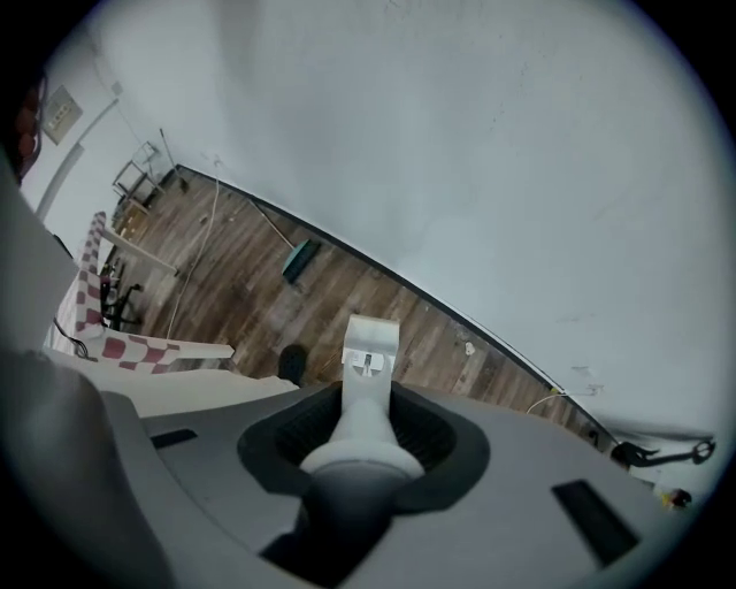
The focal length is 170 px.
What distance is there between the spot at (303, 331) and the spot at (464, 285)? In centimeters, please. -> 70.9 centimetres.
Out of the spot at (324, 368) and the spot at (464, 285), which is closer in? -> The spot at (464, 285).
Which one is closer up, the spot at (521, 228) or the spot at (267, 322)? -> The spot at (521, 228).
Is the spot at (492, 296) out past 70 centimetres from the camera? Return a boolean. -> False
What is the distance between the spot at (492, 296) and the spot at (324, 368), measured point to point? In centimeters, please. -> 72.9 centimetres.
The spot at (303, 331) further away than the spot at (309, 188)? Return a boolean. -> True
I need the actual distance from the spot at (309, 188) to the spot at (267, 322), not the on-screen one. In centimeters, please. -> 64.8 centimetres.
